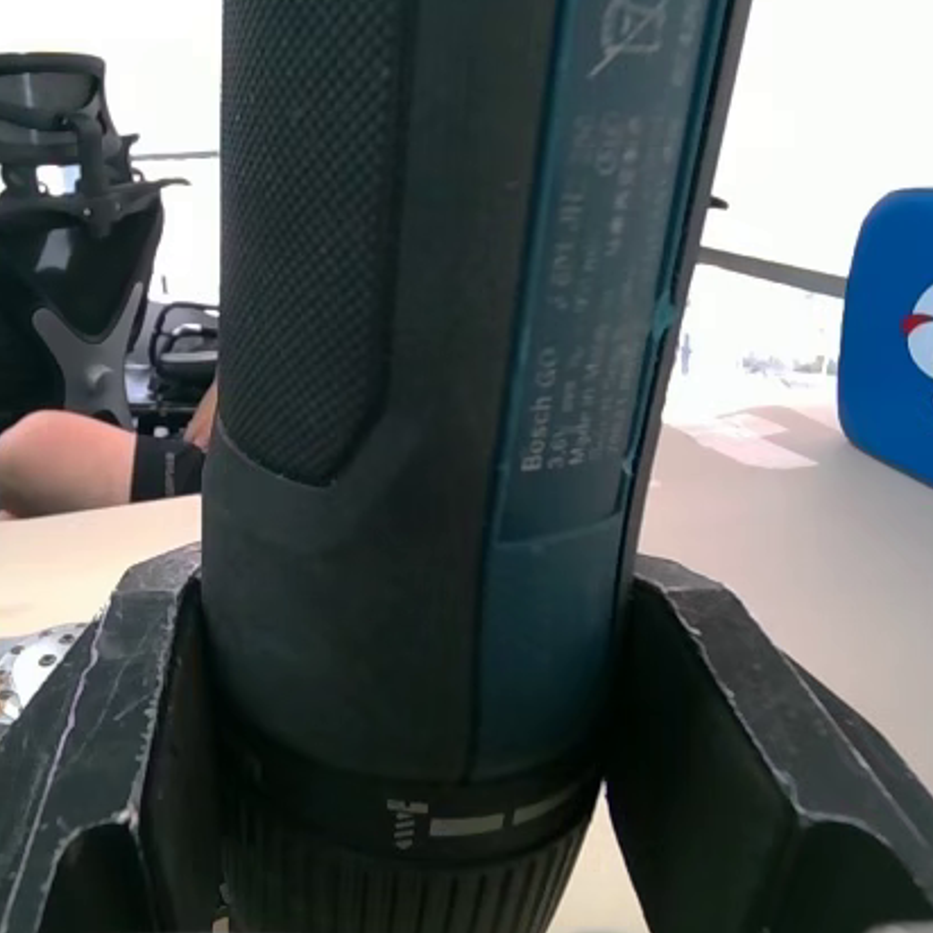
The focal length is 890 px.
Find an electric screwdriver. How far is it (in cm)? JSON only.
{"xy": [469, 116], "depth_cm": 5.3}
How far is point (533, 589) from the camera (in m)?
0.063
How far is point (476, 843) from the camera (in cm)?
7.2
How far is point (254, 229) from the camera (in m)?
0.061
